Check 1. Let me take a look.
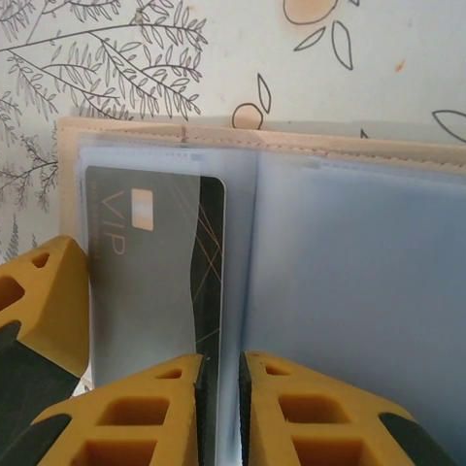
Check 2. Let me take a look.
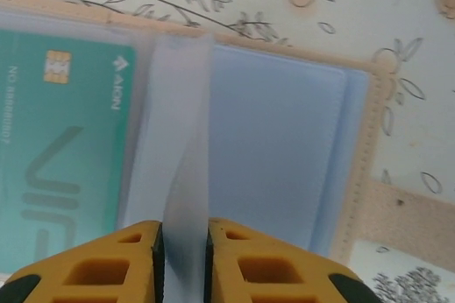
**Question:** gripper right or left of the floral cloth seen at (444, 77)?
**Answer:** Left

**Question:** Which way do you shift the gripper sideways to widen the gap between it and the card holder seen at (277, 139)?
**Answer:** Left

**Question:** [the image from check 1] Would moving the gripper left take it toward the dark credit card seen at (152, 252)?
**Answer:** Yes

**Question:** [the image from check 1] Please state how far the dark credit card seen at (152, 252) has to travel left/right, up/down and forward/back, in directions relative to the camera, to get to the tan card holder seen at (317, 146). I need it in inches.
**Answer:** Right by 1.6 in / up by 1.0 in / back by 0.8 in

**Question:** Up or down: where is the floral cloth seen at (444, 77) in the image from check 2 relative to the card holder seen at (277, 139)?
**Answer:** Up

